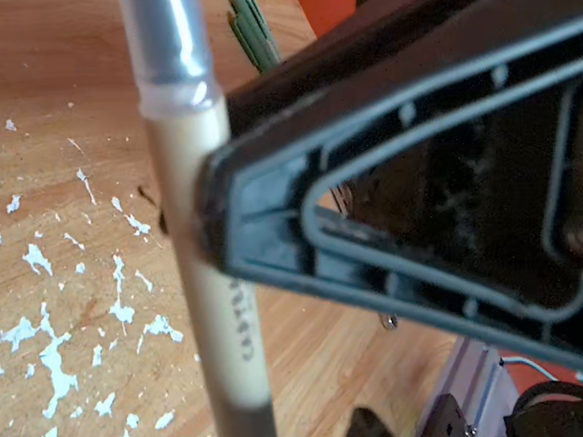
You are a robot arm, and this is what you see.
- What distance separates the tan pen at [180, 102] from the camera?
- 6.9 cm
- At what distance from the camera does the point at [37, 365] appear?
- 25.3 cm
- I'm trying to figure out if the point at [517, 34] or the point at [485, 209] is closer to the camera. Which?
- The point at [517, 34]
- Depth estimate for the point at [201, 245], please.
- 7.7 cm
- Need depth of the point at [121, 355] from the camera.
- 29.8 cm
